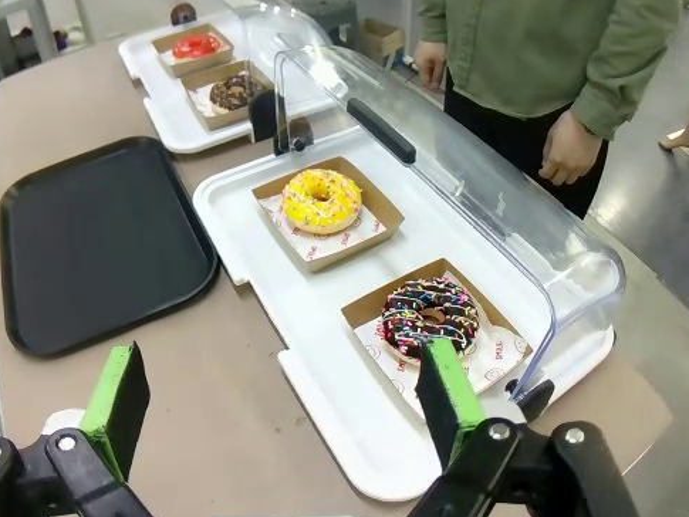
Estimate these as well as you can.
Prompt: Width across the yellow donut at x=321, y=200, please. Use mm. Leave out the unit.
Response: 91

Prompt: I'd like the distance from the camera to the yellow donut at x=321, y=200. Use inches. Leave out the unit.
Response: 24.3

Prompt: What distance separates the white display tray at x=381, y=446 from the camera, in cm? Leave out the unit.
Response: 40.6

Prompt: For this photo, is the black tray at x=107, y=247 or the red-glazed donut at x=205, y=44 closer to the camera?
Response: black tray

